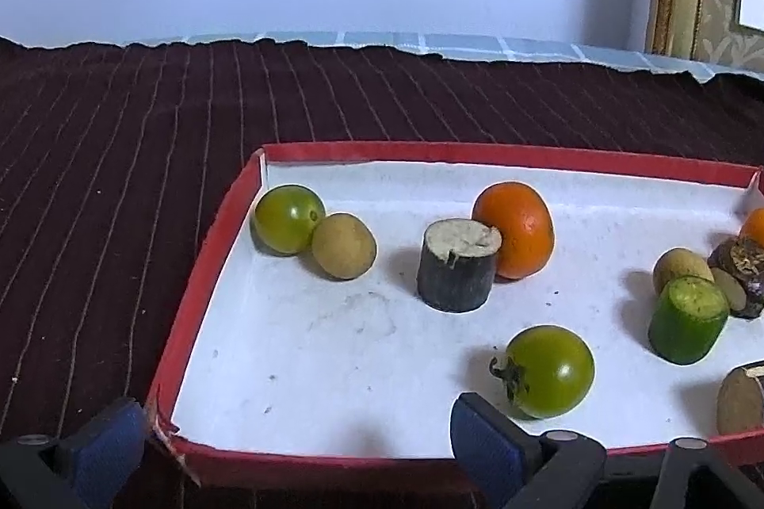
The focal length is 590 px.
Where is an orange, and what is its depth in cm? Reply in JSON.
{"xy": [509, 207], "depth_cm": 24.8}
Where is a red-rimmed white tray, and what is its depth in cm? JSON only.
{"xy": [288, 379], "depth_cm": 22.5}
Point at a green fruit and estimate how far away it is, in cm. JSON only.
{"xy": [548, 365], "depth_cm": 18.7}
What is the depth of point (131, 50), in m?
0.611
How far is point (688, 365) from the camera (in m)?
0.211
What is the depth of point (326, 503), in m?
0.181
